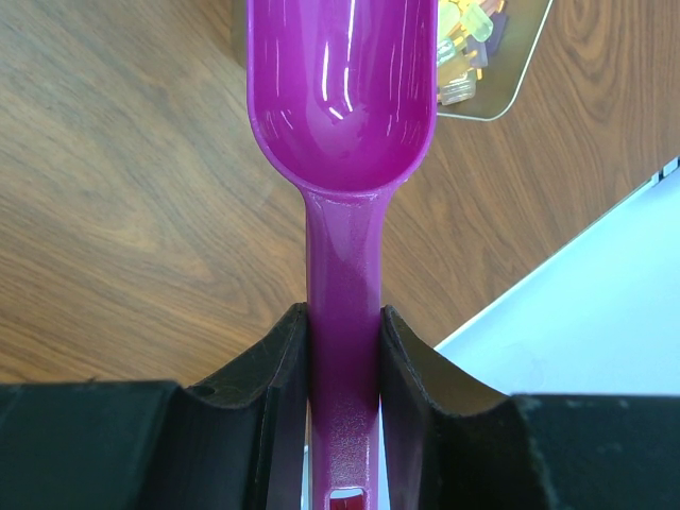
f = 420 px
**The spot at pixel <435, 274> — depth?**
17.6 inches

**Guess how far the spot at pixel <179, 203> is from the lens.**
11.8 inches

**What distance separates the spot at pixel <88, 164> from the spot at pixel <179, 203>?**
2.4 inches

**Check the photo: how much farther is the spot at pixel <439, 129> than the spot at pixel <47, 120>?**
4.2 inches

